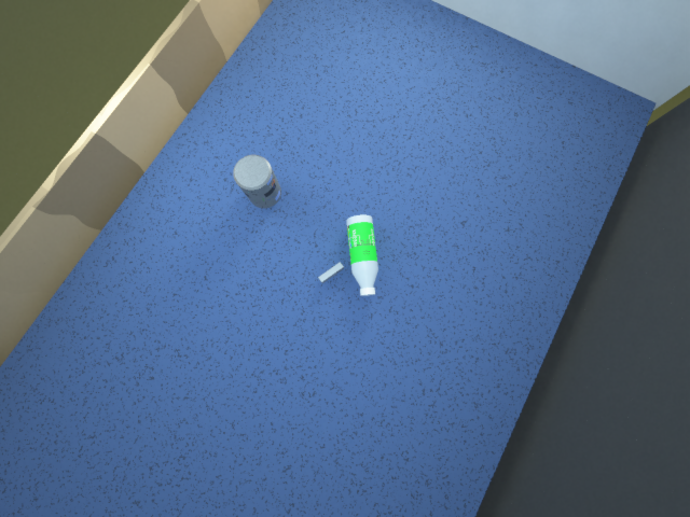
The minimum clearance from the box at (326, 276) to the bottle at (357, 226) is 15 millimeters.
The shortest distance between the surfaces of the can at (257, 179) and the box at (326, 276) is 192 millimeters.
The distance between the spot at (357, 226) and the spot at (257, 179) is 216 millimeters.
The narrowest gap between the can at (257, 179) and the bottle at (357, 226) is 159 millimeters.
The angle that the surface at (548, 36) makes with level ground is 90 deg.
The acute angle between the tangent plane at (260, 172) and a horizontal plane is 0 deg.
